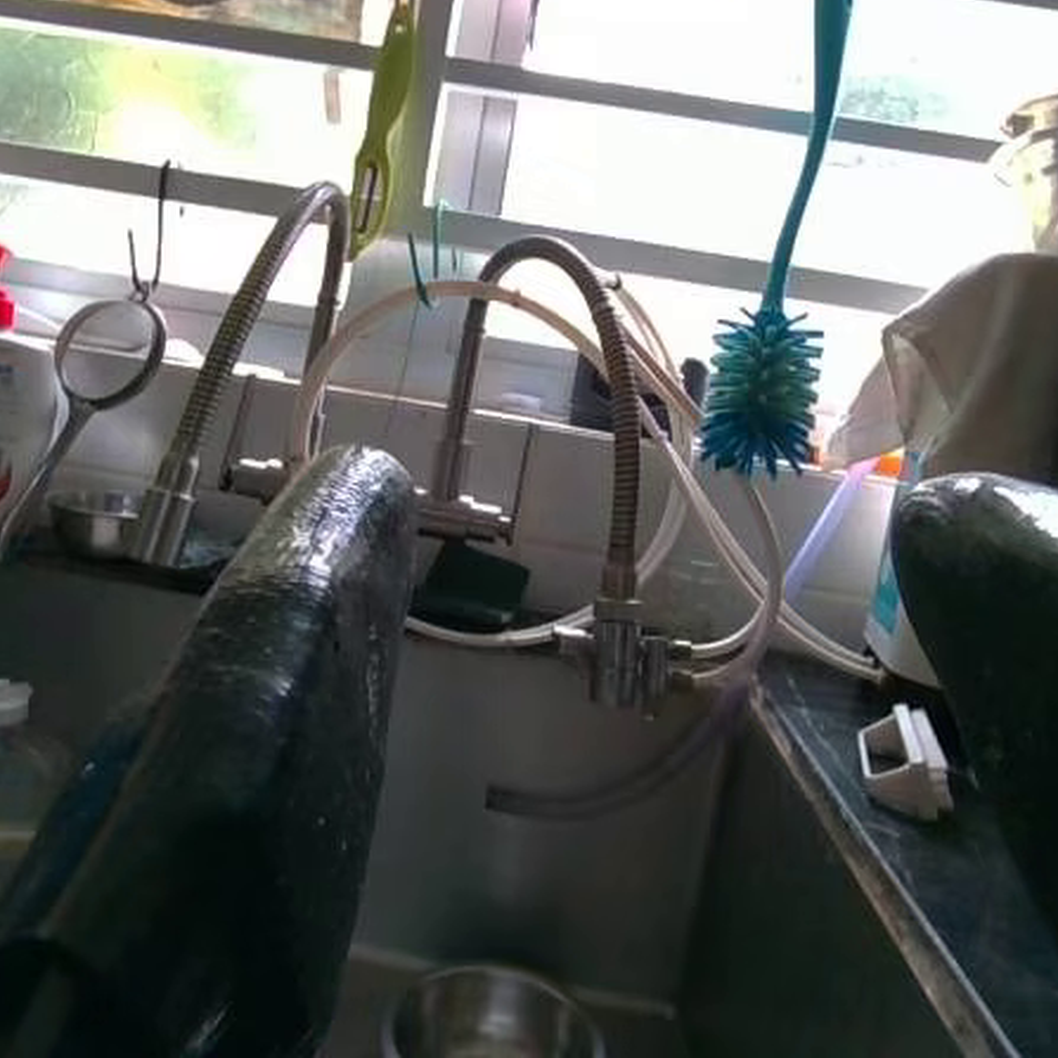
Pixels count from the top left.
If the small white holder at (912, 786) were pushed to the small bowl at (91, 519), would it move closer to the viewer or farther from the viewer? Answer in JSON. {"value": "farther"}
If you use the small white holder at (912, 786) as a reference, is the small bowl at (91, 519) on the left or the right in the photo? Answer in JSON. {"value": "left"}
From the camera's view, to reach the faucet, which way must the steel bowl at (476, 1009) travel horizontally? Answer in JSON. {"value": "left"}
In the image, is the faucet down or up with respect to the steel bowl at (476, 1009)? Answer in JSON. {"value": "up"}
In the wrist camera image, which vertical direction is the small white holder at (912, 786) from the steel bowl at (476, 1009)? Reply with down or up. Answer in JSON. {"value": "up"}
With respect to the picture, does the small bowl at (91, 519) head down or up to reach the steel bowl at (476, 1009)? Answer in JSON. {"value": "down"}
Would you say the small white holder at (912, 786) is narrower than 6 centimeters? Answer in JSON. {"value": true}
